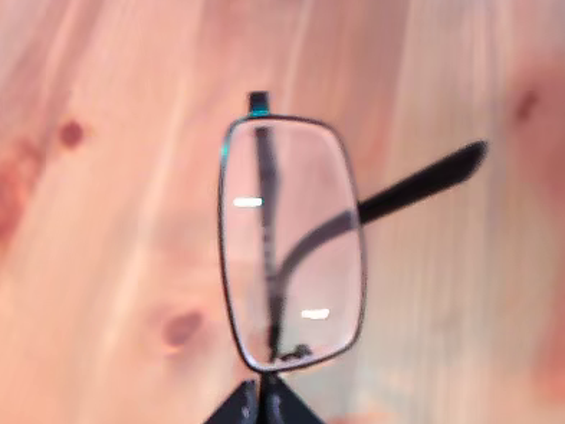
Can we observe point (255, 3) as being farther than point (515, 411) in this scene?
Yes

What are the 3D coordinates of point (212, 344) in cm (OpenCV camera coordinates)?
(-2.6, 4.9, 23.5)

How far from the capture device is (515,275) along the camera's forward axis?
0.814 feet

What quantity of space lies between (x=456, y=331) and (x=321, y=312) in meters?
0.12

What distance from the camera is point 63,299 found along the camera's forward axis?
243 millimetres

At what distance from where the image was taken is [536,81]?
0.29m

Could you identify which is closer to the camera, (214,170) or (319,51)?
(214,170)

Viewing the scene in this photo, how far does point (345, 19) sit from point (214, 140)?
0.09 meters

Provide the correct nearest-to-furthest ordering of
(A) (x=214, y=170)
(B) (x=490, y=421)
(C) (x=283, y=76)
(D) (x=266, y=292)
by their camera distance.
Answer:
1. (D) (x=266, y=292)
2. (B) (x=490, y=421)
3. (A) (x=214, y=170)
4. (C) (x=283, y=76)

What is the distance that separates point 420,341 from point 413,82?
11.6 cm

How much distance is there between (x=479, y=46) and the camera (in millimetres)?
298

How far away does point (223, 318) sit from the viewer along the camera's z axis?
239 mm

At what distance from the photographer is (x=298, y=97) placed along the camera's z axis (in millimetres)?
287

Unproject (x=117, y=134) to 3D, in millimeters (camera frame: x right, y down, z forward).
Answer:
(-71, -33, 279)

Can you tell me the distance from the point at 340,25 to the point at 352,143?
6.3 cm

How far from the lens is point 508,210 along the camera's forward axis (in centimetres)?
26.1

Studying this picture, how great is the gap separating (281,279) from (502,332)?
0.454 feet

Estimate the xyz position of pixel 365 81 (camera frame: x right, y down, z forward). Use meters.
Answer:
(0.036, -0.056, 0.290)

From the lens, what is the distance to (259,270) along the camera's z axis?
12.8cm

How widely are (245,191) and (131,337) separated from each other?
5.01 inches

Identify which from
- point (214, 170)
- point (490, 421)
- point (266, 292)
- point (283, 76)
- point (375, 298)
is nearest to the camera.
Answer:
point (266, 292)

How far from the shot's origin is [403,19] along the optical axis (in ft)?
1.00
